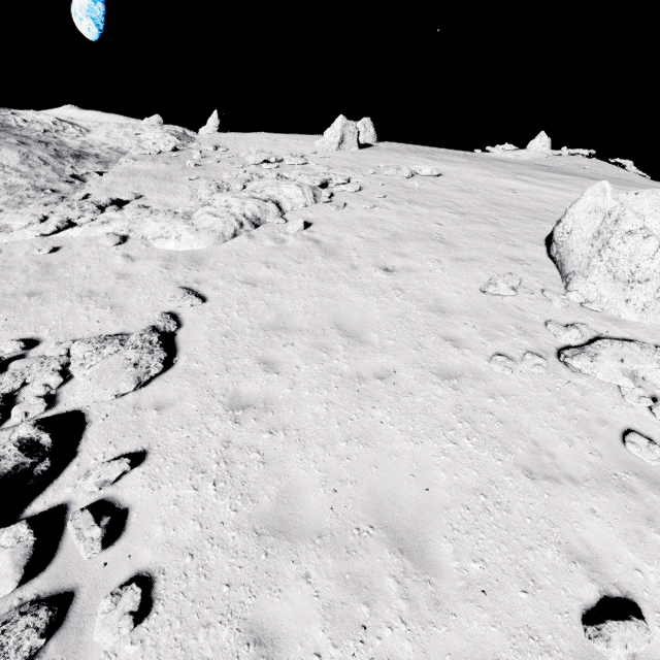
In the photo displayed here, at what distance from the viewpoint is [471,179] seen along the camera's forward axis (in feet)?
62.1

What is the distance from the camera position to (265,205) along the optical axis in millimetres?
12953

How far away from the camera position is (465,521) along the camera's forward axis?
15.5ft

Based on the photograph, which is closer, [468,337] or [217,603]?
[217,603]

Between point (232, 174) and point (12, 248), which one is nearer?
point (12, 248)

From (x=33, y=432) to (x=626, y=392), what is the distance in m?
10.5

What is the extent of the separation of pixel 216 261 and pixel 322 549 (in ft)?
27.6

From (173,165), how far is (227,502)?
20768 mm

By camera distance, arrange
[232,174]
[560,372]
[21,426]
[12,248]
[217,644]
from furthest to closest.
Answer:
1. [232,174]
2. [12,248]
3. [560,372]
4. [21,426]
5. [217,644]

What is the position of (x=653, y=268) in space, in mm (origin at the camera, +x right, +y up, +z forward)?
(7478, 1419, 7633)

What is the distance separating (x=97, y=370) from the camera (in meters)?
6.36

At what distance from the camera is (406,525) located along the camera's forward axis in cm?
466

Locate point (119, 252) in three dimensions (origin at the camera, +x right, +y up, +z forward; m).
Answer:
(-6.75, 2.49, 10.56)

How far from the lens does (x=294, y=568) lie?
428cm

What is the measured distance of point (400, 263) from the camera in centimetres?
1028

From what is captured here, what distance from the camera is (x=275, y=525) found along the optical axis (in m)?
4.65

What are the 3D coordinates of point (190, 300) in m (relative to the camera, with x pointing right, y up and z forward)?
(-3.53, 0.74, 8.33)

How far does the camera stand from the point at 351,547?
446cm

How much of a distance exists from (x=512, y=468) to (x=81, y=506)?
6.54 meters

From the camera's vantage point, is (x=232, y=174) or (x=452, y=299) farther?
(x=232, y=174)

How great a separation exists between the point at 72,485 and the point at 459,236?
12462mm

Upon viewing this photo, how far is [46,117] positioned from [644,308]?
3248 centimetres

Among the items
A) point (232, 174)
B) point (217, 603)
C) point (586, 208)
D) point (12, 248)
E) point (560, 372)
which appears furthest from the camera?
point (232, 174)
